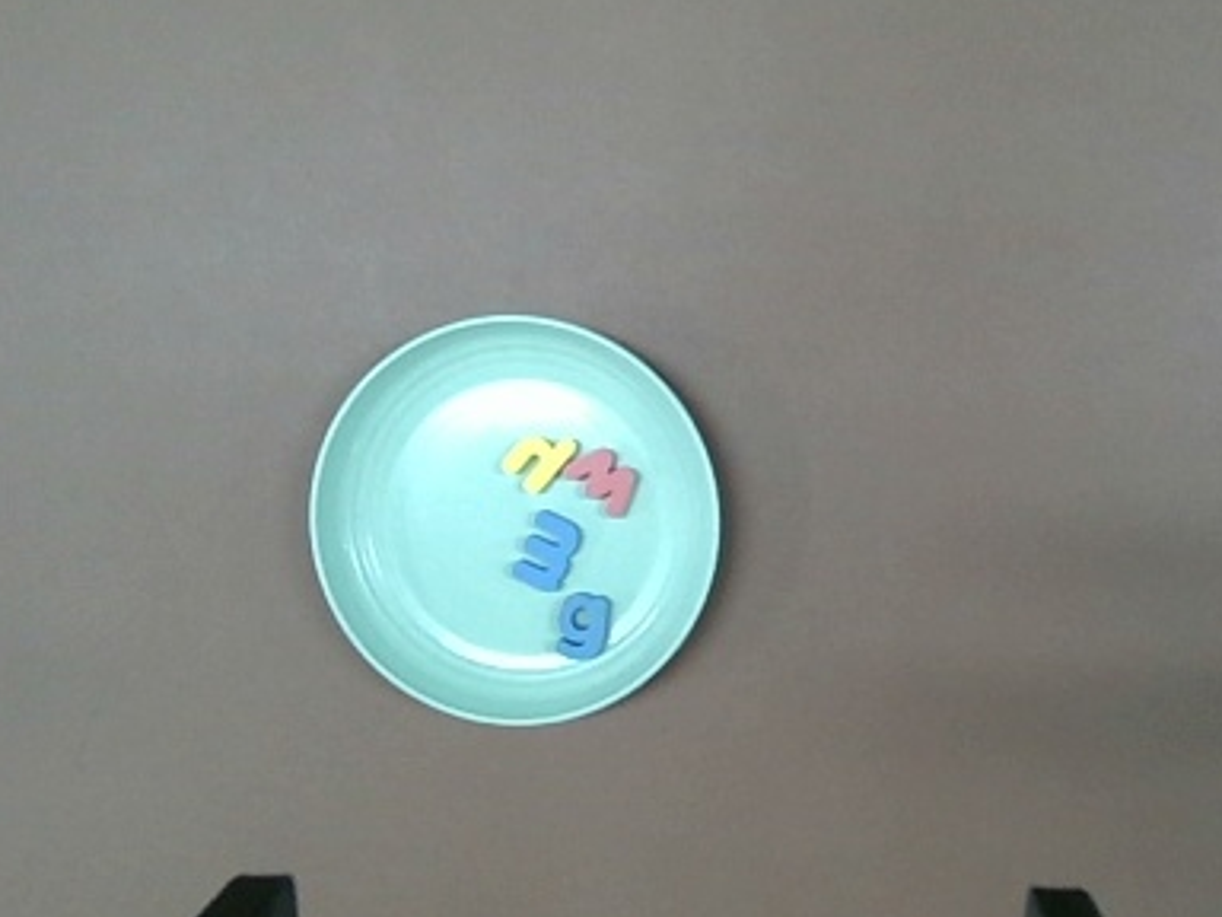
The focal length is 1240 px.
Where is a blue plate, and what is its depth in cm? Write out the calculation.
Position in the image: (517, 491)
Edge pixels: (369, 374), (660, 665)
Size in the image = √((660 - 369)² + (665 - 374)²) = 412 px
True size ≈ 19.7 cm
Distance = focal length · true size / size in the image = 1240 · 19.7 / 412 = 59.3 cm
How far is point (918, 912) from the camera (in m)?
0.629
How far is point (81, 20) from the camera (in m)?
0.603
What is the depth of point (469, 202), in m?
0.604
